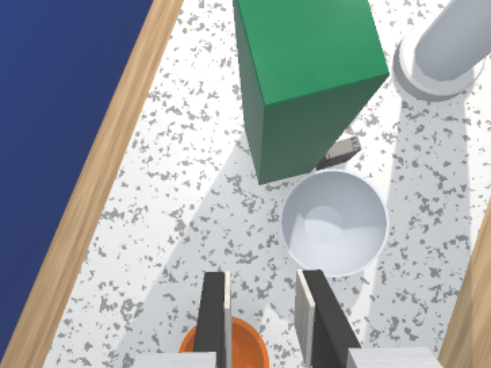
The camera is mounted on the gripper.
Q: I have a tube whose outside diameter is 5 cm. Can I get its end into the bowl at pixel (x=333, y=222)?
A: Yes
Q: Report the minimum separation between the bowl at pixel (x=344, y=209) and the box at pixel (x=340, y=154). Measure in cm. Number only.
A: 1
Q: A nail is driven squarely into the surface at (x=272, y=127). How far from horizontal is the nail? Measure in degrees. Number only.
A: 0
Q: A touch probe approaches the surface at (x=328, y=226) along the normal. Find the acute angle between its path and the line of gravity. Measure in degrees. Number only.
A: 0
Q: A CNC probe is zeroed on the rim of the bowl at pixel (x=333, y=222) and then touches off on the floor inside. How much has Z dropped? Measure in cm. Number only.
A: 5
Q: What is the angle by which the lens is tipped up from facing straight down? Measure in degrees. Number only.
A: 10
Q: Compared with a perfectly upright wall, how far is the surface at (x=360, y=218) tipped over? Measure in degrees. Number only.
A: 39
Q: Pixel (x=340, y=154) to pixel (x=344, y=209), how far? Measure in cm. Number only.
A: 7
